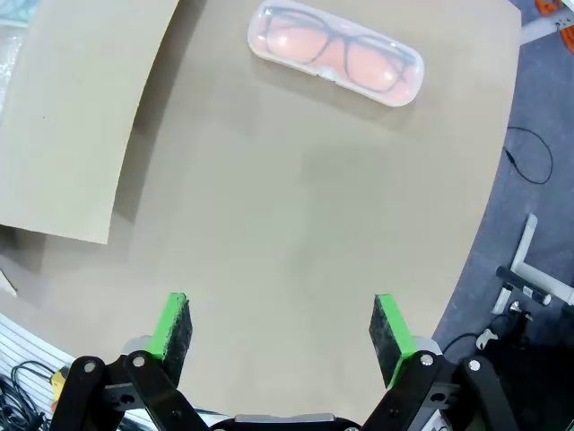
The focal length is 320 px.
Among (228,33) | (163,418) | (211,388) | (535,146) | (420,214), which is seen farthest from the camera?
(535,146)

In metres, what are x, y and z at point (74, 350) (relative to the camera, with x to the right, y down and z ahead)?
(-0.276, 0.167, 0.336)

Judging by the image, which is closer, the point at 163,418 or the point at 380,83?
the point at 163,418

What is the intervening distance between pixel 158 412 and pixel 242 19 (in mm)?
318

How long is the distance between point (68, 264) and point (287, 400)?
30.1 cm

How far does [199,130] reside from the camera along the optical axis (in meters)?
0.29

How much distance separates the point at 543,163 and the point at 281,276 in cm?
162.4

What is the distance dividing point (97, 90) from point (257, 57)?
5.88 inches

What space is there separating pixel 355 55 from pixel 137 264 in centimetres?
30.1

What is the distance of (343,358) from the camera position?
33.6 centimetres

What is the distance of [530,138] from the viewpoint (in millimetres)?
1228

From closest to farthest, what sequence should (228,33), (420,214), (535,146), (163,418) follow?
(163,418)
(228,33)
(420,214)
(535,146)

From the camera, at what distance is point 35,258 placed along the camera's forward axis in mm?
312

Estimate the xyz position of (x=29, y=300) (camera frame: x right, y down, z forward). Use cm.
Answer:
(-34.0, 10.3, 32.3)

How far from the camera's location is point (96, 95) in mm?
227

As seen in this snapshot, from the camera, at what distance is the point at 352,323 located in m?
0.33

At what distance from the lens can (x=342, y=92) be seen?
287mm

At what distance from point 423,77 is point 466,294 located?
1.39 m

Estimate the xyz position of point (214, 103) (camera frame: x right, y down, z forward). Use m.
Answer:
(-0.068, -0.111, 0.287)

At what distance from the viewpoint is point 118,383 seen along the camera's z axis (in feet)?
0.27

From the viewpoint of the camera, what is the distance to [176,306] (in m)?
0.12

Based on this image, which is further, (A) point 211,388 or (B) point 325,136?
(A) point 211,388

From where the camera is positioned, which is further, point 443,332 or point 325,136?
point 443,332
